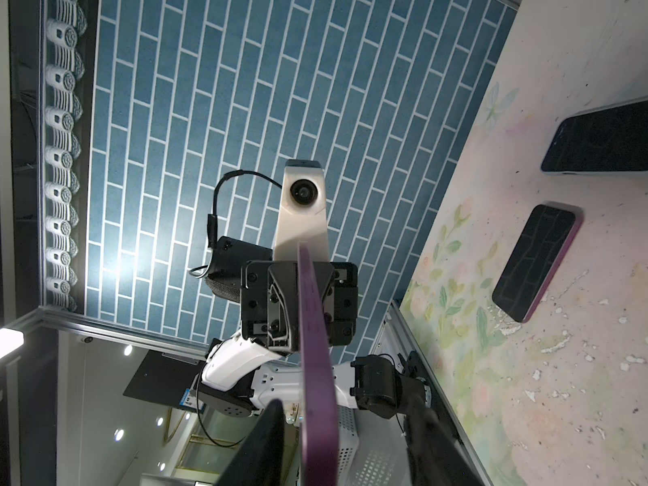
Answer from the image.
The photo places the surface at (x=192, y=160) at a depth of 0.676 m.
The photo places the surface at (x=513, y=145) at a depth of 0.465 m.
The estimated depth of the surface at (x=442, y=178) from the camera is 0.704 m.
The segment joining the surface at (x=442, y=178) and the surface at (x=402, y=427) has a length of 0.563 m.
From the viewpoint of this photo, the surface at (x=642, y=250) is 0.244 m away.
